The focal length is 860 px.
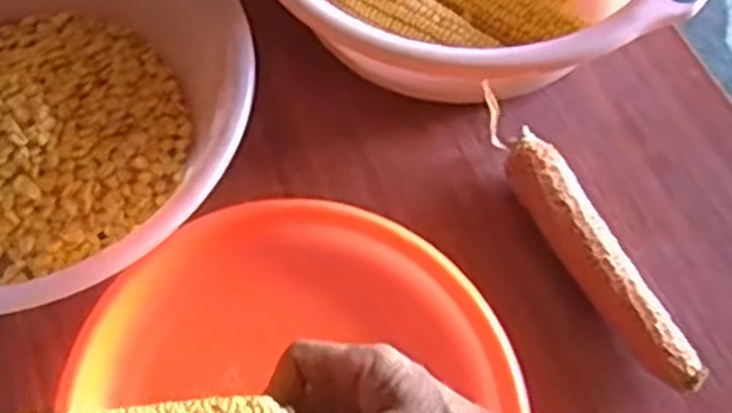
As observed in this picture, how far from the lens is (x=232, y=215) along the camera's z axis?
1.640 ft

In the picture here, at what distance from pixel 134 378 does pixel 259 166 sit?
0.152 metres

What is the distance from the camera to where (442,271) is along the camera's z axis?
0.497m

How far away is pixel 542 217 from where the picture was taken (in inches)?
20.64

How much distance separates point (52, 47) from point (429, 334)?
1.013ft

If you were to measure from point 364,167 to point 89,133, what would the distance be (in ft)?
0.575

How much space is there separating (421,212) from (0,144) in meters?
0.263

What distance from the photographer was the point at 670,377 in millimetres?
482

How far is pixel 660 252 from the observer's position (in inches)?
21.13

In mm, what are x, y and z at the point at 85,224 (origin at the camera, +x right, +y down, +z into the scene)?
(-170, 10, 512)

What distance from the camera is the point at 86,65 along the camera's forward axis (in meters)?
0.551

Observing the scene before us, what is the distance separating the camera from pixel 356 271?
0.502 m

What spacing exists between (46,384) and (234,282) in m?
0.115

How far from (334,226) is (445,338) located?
0.087 metres

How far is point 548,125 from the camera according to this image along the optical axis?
0.575m

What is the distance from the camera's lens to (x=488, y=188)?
1.818 ft

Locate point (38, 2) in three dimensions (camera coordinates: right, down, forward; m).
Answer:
(-0.231, -0.142, 0.579)

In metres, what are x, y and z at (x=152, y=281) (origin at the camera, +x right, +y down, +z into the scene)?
(-0.120, 0.041, 0.482)
